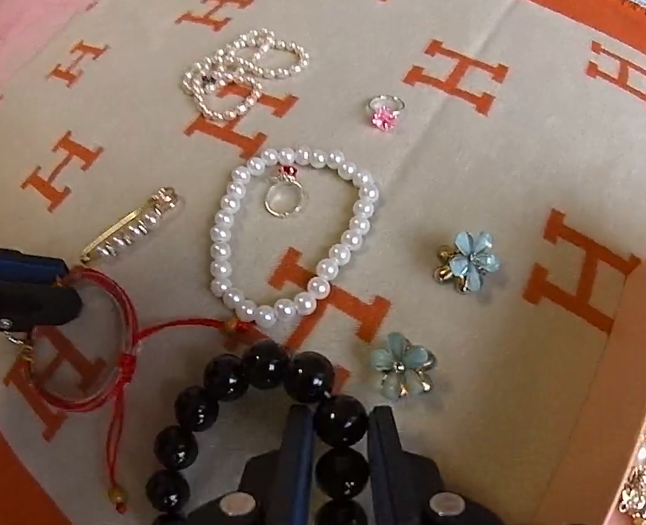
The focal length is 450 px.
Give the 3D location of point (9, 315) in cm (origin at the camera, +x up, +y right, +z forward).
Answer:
(-1.7, -11.8, 13.5)

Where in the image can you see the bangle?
[121, 327]

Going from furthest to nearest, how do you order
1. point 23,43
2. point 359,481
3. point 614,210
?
point 23,43 > point 614,210 > point 359,481

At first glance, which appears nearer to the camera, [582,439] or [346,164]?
[582,439]

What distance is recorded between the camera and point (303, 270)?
166 millimetres

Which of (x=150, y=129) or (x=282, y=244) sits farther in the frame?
(x=150, y=129)

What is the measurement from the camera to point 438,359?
0.144 m

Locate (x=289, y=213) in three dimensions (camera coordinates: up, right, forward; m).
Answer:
(0.020, -0.014, 0.178)

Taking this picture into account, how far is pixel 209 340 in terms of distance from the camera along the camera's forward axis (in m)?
0.158

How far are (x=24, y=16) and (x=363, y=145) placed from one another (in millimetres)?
918

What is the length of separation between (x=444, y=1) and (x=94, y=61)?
0.787ft

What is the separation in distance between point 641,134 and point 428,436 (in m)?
0.186

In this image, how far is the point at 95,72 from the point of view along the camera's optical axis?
25.6 centimetres

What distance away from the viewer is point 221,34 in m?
0.248

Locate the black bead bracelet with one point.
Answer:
(194,410)

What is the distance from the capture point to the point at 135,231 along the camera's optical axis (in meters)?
0.181

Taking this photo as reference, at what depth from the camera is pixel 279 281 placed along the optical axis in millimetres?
165

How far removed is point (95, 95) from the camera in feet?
0.796

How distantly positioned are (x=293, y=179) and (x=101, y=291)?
3.78 inches
